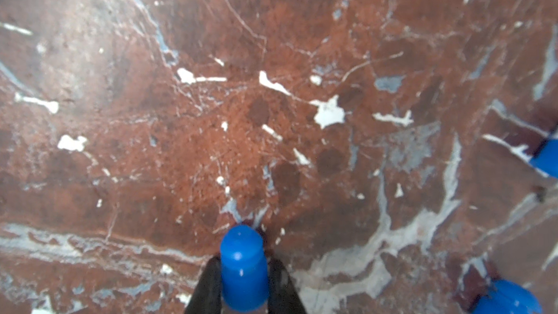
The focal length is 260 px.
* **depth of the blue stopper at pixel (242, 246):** 8.5 centimetres
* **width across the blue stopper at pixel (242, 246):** 1.5 centimetres
